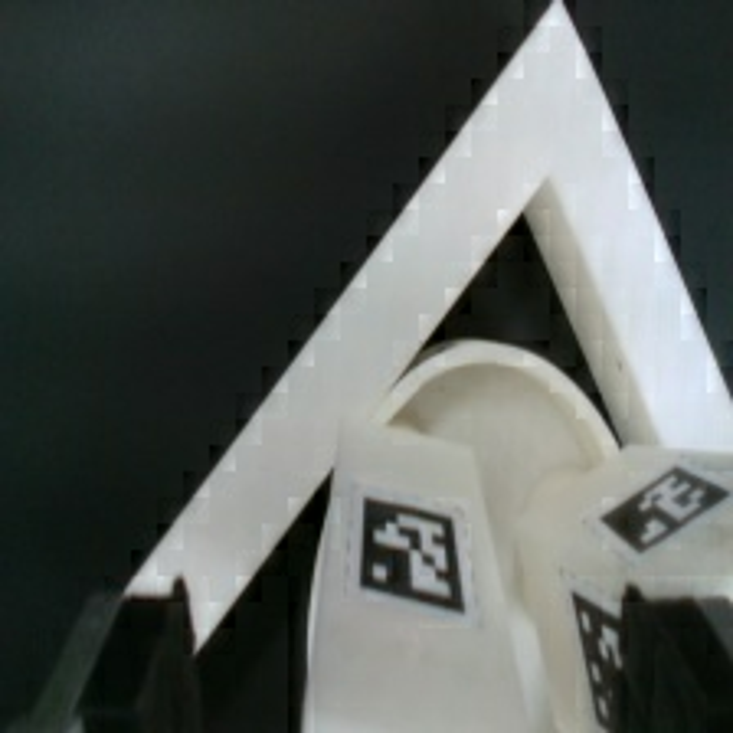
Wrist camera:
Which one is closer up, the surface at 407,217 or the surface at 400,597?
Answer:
the surface at 400,597
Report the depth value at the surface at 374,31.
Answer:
17.1 cm
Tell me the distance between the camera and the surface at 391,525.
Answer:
10.9 cm
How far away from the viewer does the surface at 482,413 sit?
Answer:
16.1 cm
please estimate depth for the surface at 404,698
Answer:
8.1 cm
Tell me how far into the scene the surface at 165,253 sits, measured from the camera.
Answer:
17.3 cm
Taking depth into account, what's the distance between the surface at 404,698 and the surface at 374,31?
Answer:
12.9 cm
